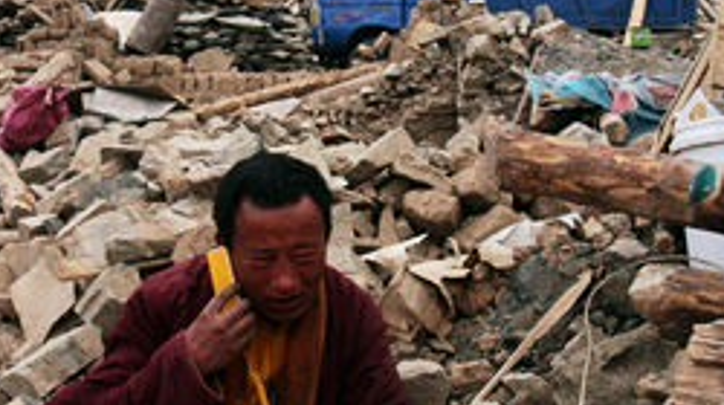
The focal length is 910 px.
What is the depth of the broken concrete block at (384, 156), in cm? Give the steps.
Edges: (348, 183), (410, 135)
True size ≈ 40.2 cm
Size in the image = √((410 - 348)² + (183 - 135)²) = 78 px
Distance = focal length × true size / size in the image = 910 × 40.2 / 78 = 469.0 cm
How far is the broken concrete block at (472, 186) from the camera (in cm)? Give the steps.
Edges: (450, 190), (495, 164)
True size ≈ 23.9 cm
Size in the image = √((495 - 450)² + (190 - 164)²) = 52 px
Distance = focal length × true size / size in the image = 910 × 23.9 / 52 = 418.2 cm
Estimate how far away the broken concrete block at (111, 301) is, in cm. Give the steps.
Edges: (130, 266), (92, 327)
True size ≈ 29.9 cm
Size in the image = √((130 - 92)² + (327 - 266)²) = 72 px
Distance = focal length × true size / size in the image = 910 × 29.9 / 72 = 377.9 cm
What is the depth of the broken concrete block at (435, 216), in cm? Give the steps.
Edges: (401, 213), (462, 213)
True size ≈ 27.5 cm
Size in the image = 462 - 401 = 61 px
Distance = focal length × true size / size in the image = 910 × 27.5 / 61 = 410.2 cm
